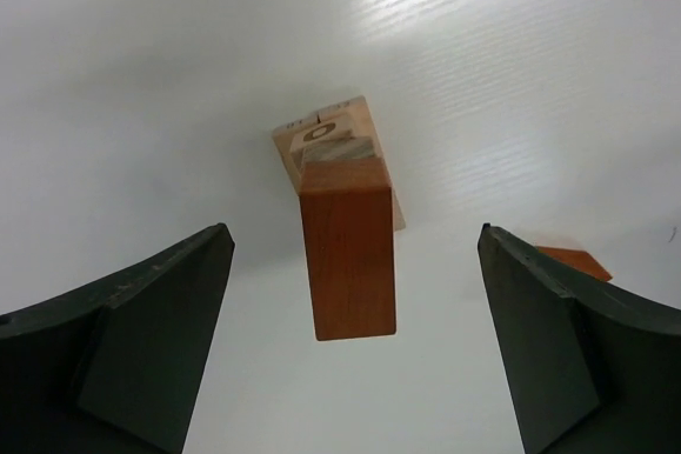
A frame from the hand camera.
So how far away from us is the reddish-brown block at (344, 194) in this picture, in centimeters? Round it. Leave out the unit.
15
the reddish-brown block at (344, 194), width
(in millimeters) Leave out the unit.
29
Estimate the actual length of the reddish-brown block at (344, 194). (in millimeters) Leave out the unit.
63
